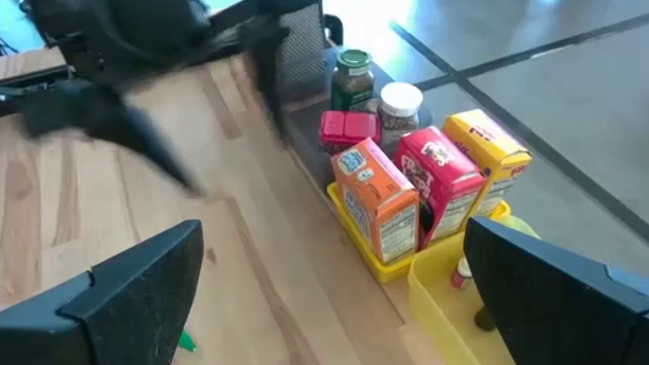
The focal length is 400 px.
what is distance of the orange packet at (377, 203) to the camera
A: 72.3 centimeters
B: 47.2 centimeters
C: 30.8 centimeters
C: 30.8 centimeters
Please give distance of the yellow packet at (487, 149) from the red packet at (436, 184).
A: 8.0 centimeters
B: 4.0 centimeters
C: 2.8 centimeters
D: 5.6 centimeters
D: 5.6 centimeters
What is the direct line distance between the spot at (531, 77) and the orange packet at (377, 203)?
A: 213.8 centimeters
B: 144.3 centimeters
A: 213.8 centimeters
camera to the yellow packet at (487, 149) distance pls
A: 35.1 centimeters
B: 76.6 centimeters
A: 35.1 centimeters
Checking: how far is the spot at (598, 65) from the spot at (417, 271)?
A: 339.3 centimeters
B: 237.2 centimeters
B: 237.2 centimeters
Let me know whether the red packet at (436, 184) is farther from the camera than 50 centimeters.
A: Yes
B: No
B: No
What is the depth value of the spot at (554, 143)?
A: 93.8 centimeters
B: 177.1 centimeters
B: 177.1 centimeters
